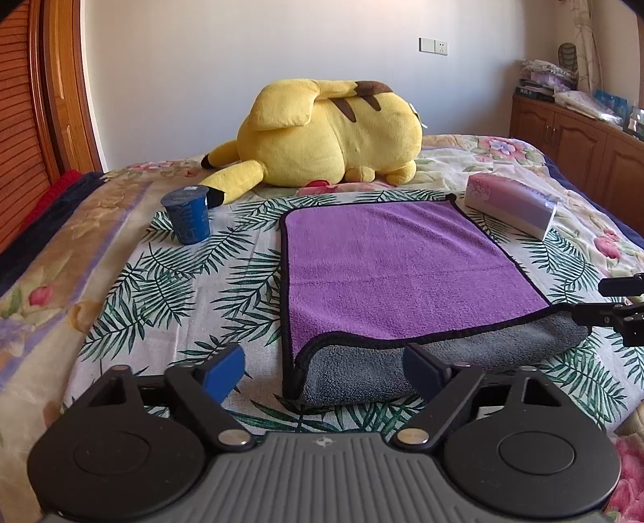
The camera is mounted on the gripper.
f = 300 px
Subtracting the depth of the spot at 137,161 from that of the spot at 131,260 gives -107.9 cm.
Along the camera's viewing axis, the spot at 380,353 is 21.3 cm out.
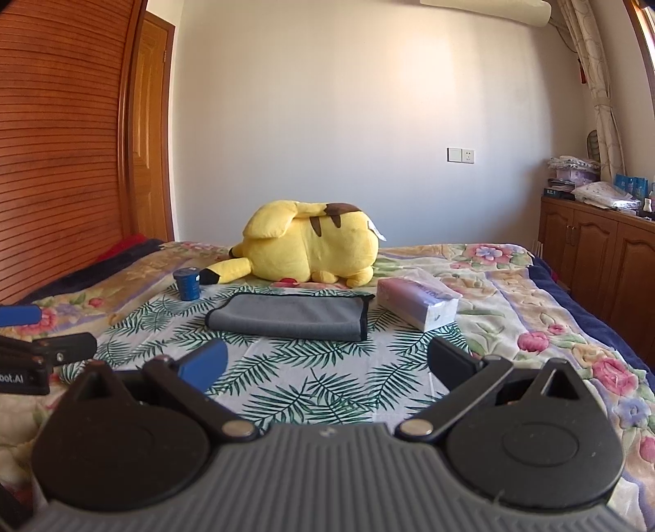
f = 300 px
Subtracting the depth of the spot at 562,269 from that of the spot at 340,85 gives 23.8 cm.
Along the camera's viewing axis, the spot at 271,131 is 168.2 cm out.
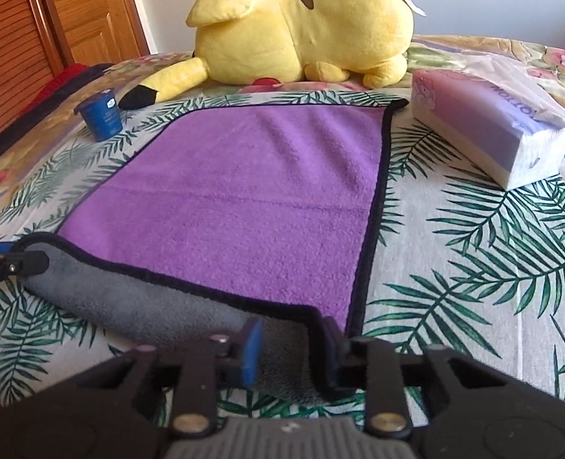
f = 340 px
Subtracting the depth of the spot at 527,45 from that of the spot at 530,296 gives -36.4 cm.
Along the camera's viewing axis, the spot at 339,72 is 48.7 cm out.
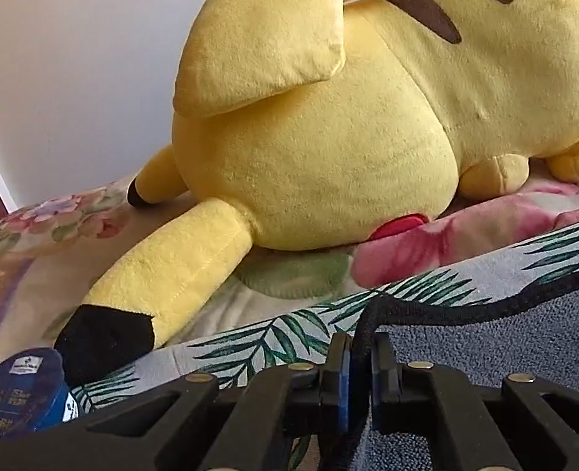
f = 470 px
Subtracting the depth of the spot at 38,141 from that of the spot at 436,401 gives -127.4 cm.
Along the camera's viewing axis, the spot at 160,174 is 47.2 cm out.
